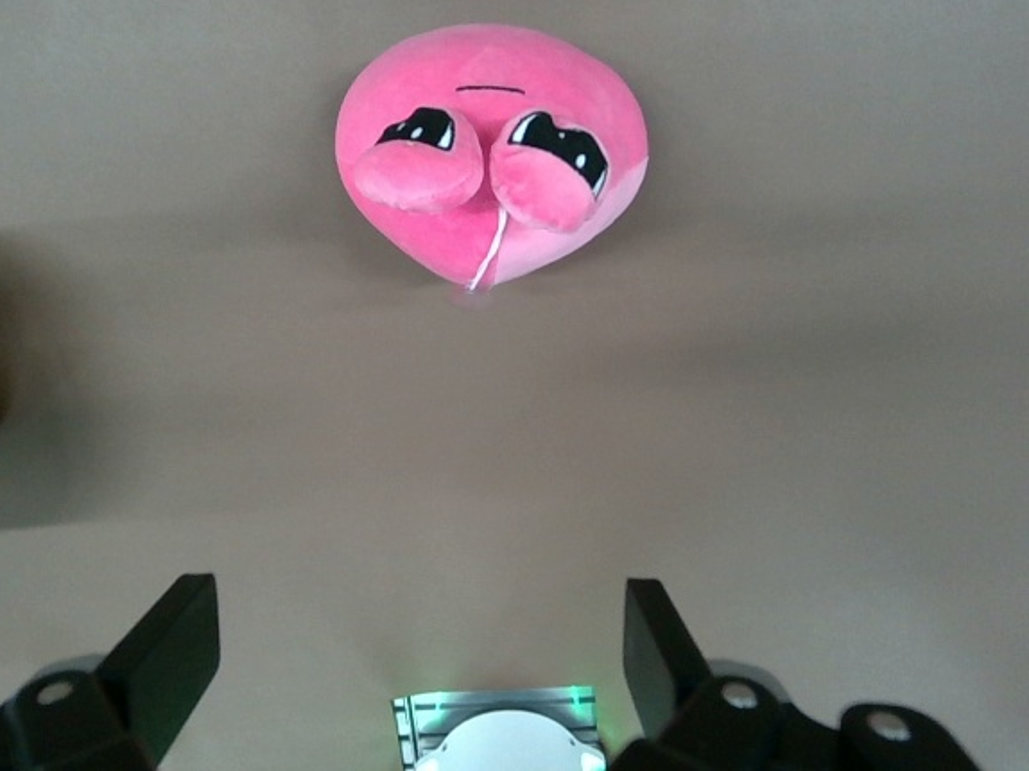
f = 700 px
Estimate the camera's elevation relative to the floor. 50.4 centimetres
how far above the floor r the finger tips 37.1 centimetres
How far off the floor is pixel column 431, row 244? 13.0 centimetres
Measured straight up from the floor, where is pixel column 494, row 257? 13.4 centimetres
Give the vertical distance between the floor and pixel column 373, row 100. 10.7 centimetres
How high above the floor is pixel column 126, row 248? 0.0 centimetres
